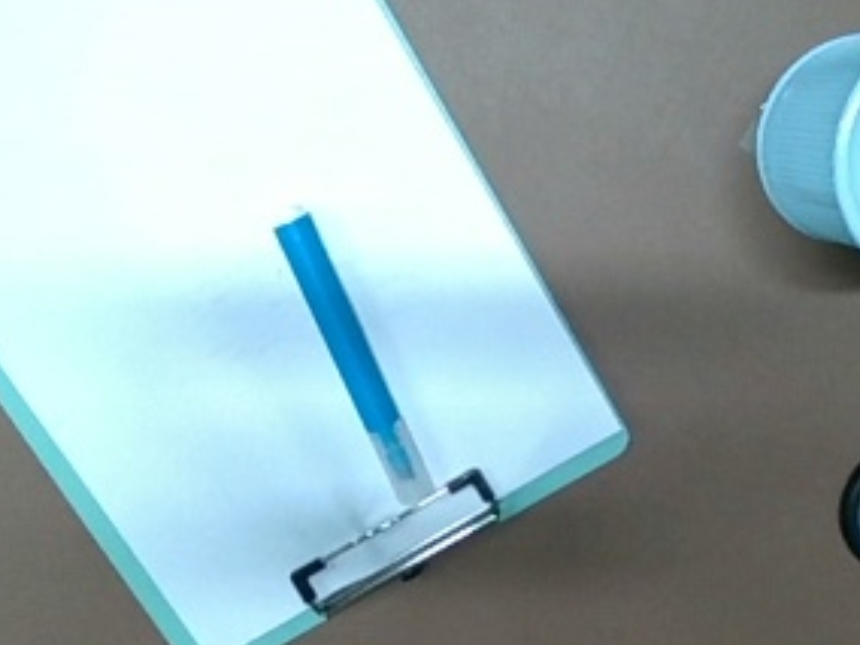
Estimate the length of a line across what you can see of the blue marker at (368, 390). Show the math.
Actual size ≈ 12.8 cm
Opposite edges: (291, 222), (420, 500)
Apparent size = √((420 - 291)² + (500 - 222)²) = 306 px
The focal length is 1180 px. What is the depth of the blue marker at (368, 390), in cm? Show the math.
Distance = focal length · actual size / apparent size = 1180 · 12.8 / 306 = 49.4 cm
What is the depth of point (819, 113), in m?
0.406
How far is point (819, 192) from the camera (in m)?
0.414
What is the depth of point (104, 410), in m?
0.495
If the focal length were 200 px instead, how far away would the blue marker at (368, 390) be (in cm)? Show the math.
Distance = focal length · actual size / apparent size = 200 · 12.8 / 306 = 8.4 cm
